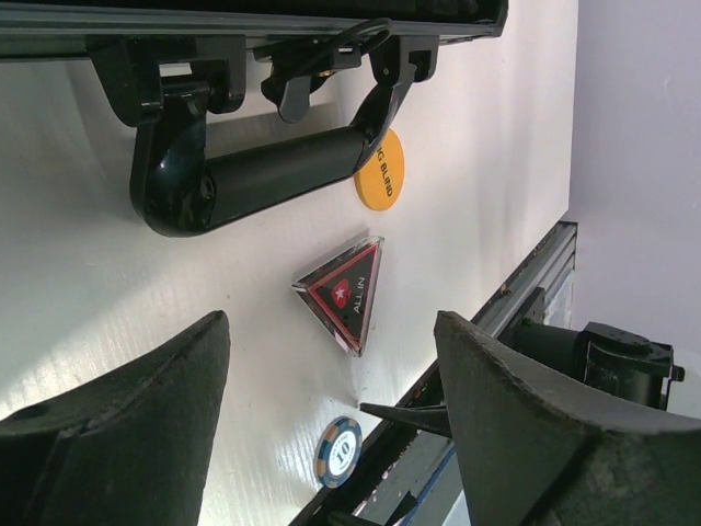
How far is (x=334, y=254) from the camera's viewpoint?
0.249 m

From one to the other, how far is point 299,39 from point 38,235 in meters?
0.098

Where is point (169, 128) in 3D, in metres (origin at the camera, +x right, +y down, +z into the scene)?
(-0.048, -0.036, 0.124)

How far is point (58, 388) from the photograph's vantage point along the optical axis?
0.142m

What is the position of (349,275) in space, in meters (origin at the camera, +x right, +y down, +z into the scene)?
(-0.001, 0.007, 0.249)

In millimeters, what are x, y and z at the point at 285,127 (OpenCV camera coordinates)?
(-29, -60, 207)

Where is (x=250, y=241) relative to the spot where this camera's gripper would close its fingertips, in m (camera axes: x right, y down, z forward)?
(-0.037, -0.027, 0.050)

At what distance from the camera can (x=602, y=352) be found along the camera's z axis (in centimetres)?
43.5

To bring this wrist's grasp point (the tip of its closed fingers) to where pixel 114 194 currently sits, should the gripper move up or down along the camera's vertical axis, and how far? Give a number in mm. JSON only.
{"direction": "up", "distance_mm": 40}

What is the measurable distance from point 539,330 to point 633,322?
0.357 meters

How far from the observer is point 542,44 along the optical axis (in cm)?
50.0

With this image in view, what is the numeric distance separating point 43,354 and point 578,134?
73.8cm

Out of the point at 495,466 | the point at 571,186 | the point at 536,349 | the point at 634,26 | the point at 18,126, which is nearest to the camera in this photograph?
the point at 495,466

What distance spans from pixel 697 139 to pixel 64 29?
2.446 feet

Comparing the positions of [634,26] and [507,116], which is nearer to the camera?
[507,116]

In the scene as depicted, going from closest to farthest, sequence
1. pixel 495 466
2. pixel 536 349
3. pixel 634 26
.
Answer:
pixel 495 466
pixel 536 349
pixel 634 26

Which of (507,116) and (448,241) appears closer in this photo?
(448,241)

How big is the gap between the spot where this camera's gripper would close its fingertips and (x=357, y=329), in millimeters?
114

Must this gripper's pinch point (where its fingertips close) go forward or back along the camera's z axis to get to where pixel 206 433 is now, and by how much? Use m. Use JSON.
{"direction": "back", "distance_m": 0.029}

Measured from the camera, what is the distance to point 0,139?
0.399 feet

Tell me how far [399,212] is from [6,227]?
0.703 ft

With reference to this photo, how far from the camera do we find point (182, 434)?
101 millimetres

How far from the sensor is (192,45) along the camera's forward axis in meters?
0.114

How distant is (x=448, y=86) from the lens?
33.3 cm

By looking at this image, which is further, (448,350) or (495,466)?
(448,350)

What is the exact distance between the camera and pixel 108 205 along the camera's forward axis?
14.8 cm

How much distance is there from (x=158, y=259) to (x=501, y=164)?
1.166ft
